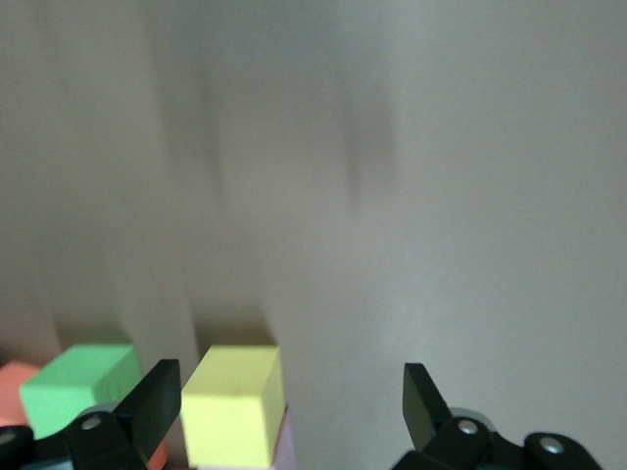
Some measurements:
In gripper-forward terms, how far away is the green block at [92, 374] from the tips?
Options: 121 millimetres | 200 millimetres | 331 millimetres

121 millimetres

am I lined up on the yellow block at [233, 396] to within 30 millimetres
Options: No | Yes

No

In a straight line, how far is the pink block at [16, 372] from the fingertips?
Options: 312 millimetres | 174 millimetres

312 millimetres

60 millimetres forward along the gripper axis — would that still leave it short of the yellow block at [233, 396]?
Options: No | Yes

Yes

